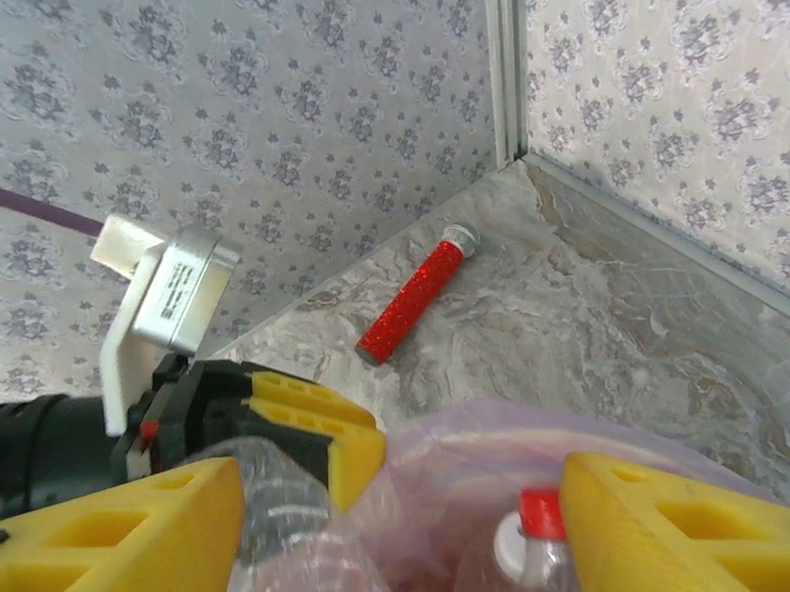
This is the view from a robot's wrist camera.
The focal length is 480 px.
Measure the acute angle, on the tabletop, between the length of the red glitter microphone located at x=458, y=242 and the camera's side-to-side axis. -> about 50°
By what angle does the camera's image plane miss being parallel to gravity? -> about 51°
